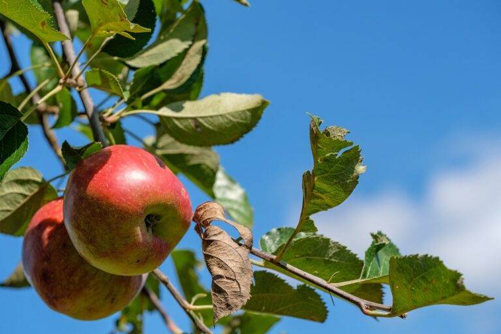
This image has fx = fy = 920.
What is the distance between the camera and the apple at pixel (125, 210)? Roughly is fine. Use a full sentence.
The apple at pixel (125, 210) appears at a camera distance of 53 cm.
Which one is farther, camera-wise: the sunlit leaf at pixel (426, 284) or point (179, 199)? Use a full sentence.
Ranking the sunlit leaf at pixel (426, 284) and point (179, 199) by depth, the farther comes out as point (179, 199).
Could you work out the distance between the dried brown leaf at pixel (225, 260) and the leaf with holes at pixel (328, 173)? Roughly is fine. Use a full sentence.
In the real scene, the dried brown leaf at pixel (225, 260) and the leaf with holes at pixel (328, 173) are separated by 8 cm, point to point.
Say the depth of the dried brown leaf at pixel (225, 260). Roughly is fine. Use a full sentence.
The estimated depth of the dried brown leaf at pixel (225, 260) from the camera is 51 cm.
